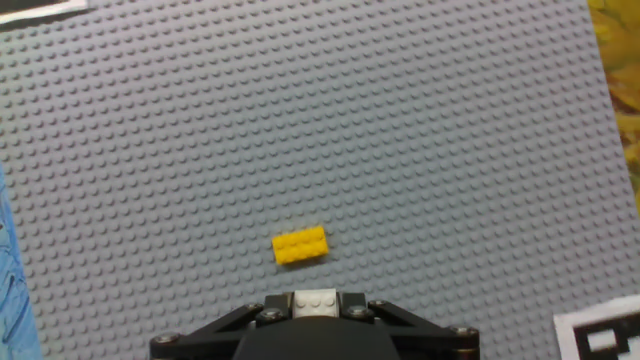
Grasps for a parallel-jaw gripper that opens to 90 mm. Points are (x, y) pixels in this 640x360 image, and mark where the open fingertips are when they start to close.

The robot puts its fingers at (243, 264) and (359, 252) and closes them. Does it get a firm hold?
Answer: Yes

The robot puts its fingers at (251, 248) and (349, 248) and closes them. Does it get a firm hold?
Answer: Yes

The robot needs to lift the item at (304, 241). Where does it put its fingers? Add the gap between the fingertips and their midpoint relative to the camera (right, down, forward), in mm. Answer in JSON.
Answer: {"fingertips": [[293, 214], [307, 275]], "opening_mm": 39, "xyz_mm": [-14, 43, 280]}

